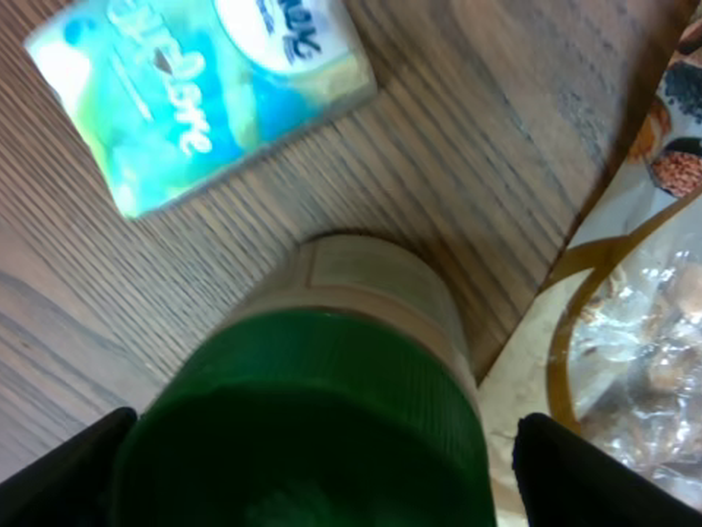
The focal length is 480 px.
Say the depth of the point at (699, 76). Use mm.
106 mm
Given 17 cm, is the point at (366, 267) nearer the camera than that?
yes
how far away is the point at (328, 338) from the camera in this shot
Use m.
0.076 m
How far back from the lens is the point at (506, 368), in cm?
14.7 cm
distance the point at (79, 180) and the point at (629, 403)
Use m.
0.179 m
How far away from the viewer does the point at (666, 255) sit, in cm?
12.0 cm
